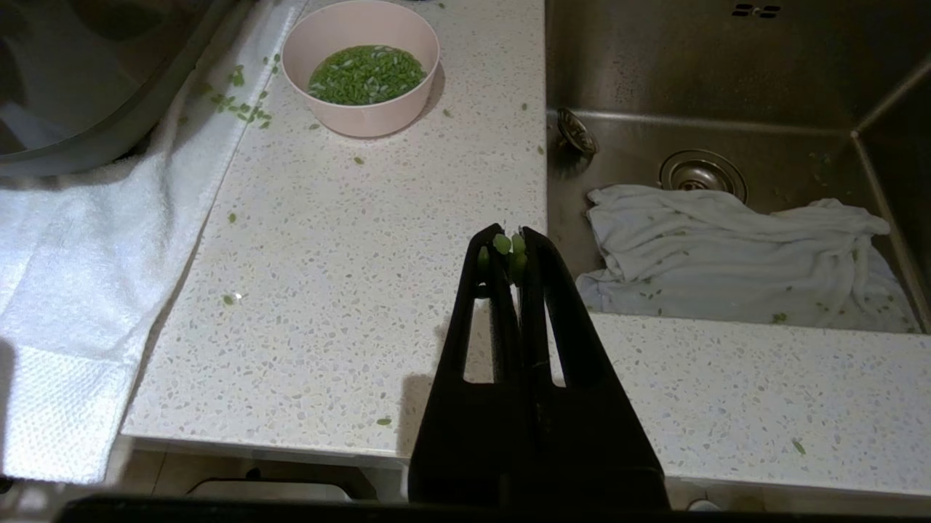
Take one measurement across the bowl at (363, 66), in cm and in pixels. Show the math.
Real size ≈ 12.3 cm
Edge pixels: (284, 43), (430, 87)
Apparent size = √((430 − 284)² + (87 − 43)²) = 152 px
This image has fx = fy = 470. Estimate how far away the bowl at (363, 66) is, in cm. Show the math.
Distance from the camera = focal length × real size ÷ apparent size = 470 × 12.3 ÷ 152 = 38.0 cm
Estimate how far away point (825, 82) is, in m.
0.607
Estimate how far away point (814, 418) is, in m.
0.287
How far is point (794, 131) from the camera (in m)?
0.675
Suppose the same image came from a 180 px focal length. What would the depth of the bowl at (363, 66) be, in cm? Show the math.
Distance from the camera = focal length × real size ÷ apparent size = 180 × 12.3 ÷ 152 = 14.6 cm
